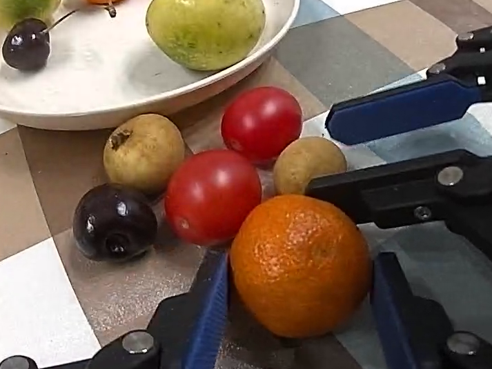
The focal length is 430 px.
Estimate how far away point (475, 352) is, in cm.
7.0
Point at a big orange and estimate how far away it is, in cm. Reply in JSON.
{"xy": [298, 253], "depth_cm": 9.9}
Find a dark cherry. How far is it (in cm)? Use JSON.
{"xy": [114, 218], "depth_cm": 12.1}
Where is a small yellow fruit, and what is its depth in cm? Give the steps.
Position in the image: (306, 159)
Endpoints: (274, 181), (337, 146)
Size in the image = √((337 - 274)² + (181 - 146)²) = 72 px
Actual size ≈ 2.4 cm
Depth = focal length × actual size / size in the image = 430 × 2.4 / 72 = 14.3 cm
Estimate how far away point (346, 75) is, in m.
0.221
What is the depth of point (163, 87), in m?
0.188
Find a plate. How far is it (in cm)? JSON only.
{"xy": [103, 75], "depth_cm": 18.8}
